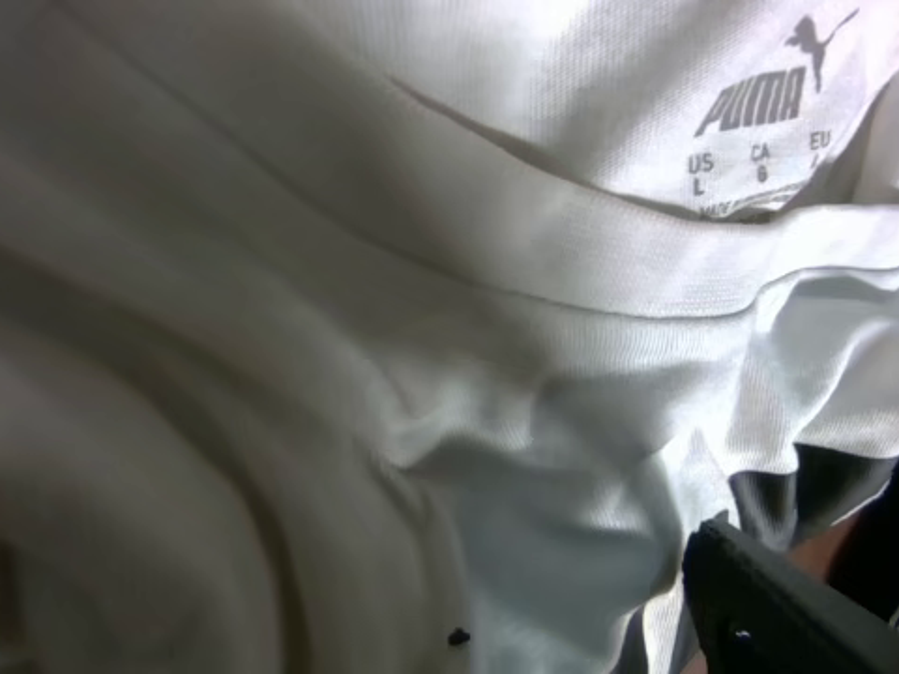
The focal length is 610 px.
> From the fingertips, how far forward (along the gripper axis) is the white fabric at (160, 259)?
0.010 meters.
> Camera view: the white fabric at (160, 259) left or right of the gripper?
Left.
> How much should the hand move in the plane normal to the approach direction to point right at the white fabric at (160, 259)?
0.043 meters left / 0.045 meters up.
